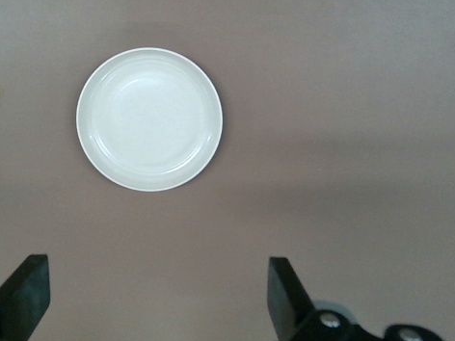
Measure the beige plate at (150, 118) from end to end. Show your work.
Physical span ≈ 20.0 cm
Endpoints: (76, 119), (223, 119)
Span in pixels = 223 - 76 = 147 px
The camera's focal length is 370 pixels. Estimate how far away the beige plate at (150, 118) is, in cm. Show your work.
Distance from the camera = focal length · physical span / span in pixels = 370 · 20.0 / 147 = 50.3 cm
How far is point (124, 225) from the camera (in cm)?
56.3
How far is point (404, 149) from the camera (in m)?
0.545
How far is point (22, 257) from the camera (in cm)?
57.1
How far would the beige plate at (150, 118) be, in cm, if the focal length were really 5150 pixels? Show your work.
Distance from the camera = focal length · physical span / span in pixels = 5150 · 20.0 / 147 = 700.7 cm
